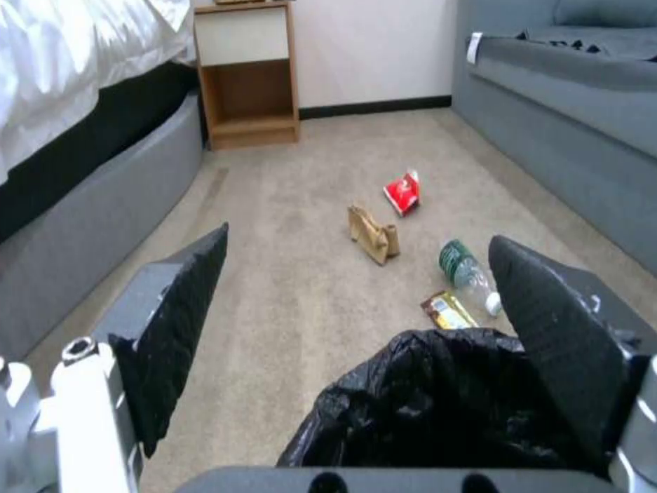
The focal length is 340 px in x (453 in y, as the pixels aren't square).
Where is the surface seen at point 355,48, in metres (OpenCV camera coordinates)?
(0.135, -0.750, 1.723)

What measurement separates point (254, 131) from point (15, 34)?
100.3cm

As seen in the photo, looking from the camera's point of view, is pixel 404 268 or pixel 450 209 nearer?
pixel 404 268

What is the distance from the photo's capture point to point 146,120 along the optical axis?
1107 mm

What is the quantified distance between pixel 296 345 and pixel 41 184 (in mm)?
547

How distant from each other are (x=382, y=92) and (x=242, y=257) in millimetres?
1228

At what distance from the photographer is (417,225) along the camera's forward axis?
0.951 m

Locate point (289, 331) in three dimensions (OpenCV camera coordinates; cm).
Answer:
(-7.6, 12.6, 67.7)

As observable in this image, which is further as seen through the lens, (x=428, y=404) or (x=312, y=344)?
(x=312, y=344)

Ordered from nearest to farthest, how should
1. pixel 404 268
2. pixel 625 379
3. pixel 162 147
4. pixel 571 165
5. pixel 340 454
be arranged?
pixel 625 379 < pixel 340 454 < pixel 404 268 < pixel 571 165 < pixel 162 147

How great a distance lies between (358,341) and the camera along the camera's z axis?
0.646 metres

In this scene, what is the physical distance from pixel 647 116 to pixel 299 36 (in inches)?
55.46

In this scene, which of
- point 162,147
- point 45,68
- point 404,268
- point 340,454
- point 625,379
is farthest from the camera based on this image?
point 162,147

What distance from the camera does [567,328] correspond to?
0.091 metres

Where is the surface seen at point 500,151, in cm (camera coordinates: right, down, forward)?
(66.9, -27.8, 131.9)

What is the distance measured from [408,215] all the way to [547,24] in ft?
3.787

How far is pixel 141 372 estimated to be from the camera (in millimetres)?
88

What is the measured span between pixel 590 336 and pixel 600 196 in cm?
97.2

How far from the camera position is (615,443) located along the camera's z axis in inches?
3.16

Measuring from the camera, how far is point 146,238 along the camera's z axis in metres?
0.982

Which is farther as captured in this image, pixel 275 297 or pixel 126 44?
pixel 126 44

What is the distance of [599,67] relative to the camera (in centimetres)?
81.0

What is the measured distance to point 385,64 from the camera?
1755 mm
